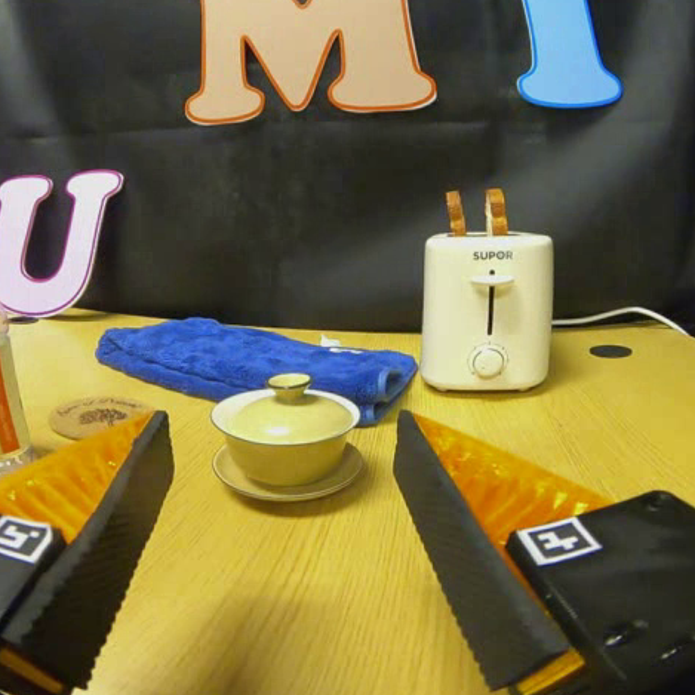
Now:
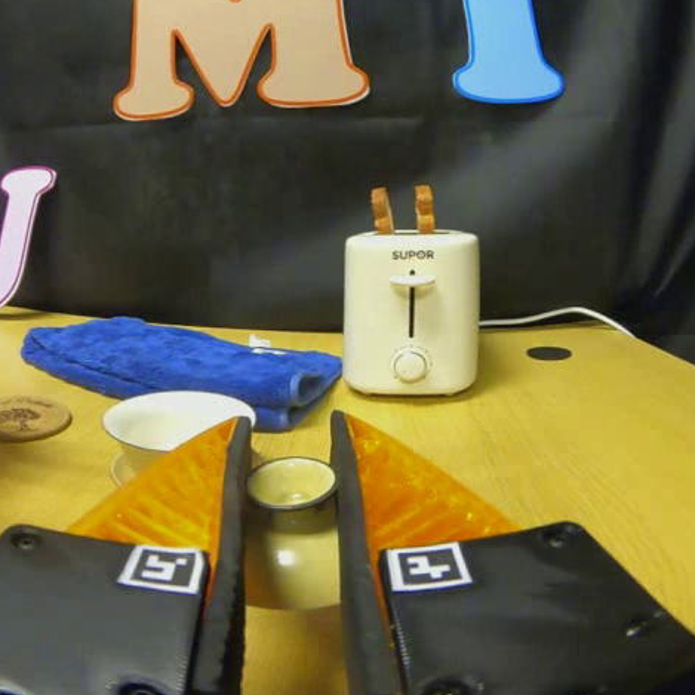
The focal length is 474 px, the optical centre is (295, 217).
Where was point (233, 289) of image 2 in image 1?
[301, 291]
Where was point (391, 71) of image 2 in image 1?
[458, 77]
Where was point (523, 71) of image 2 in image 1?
[584, 76]
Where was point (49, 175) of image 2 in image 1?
[116, 178]
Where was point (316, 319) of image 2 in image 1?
[381, 320]
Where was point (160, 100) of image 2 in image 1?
[231, 104]
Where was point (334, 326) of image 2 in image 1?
[406, 326]
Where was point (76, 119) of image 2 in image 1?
[143, 123]
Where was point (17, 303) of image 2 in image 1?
[83, 304]
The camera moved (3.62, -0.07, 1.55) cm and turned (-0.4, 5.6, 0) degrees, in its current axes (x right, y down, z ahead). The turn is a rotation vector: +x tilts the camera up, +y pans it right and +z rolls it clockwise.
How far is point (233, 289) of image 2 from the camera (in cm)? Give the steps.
In image 1: (301, 291)
Lens distortion: too large to triangulate
Estimated depth ≈ 72.2 cm
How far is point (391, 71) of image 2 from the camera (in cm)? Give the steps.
In image 1: (458, 77)
Lens distortion: too large to triangulate
Estimated depth ≈ 64.1 cm
